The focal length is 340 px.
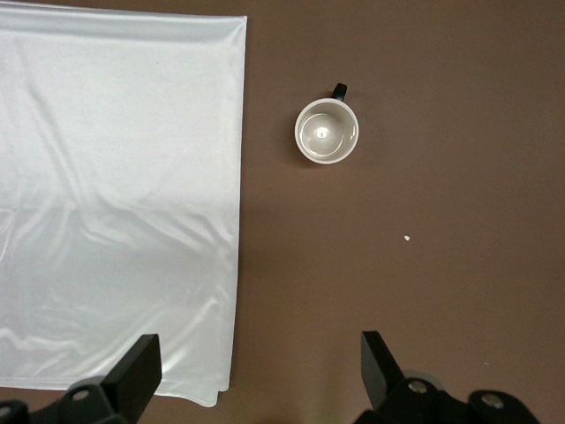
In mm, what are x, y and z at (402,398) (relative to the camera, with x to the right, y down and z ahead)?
(35, 55, 100)

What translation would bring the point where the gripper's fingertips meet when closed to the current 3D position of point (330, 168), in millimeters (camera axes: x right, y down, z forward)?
(90, -138, 430)

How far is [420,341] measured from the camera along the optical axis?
636mm

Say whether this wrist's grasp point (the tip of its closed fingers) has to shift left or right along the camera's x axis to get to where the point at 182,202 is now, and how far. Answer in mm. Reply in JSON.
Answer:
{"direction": "left", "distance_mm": 172}

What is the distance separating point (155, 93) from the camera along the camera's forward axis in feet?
1.90

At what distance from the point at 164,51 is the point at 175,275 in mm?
388

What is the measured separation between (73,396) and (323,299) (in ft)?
1.82

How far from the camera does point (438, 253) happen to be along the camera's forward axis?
24.03 inches

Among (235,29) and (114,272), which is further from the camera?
(114,272)

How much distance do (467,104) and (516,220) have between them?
0.727 feet

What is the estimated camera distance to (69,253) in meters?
0.63

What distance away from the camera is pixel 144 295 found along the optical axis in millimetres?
634

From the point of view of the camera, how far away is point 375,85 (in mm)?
571

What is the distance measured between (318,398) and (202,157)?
0.51 m

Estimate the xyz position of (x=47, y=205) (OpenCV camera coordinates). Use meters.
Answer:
(-0.430, -0.014, 0.612)

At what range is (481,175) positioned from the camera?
58.8cm

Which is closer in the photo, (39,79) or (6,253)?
(39,79)

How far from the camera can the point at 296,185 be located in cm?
60.0

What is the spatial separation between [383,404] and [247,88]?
553mm

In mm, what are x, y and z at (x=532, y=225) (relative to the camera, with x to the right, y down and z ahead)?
(439, 22, 599)

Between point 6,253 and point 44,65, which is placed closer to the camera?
point 44,65

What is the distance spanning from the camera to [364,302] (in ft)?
2.06

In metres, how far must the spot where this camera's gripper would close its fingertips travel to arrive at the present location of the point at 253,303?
0.48

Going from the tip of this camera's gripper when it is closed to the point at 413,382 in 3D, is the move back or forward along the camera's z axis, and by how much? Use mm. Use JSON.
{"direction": "back", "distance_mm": 57}

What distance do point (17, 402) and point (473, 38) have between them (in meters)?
0.69
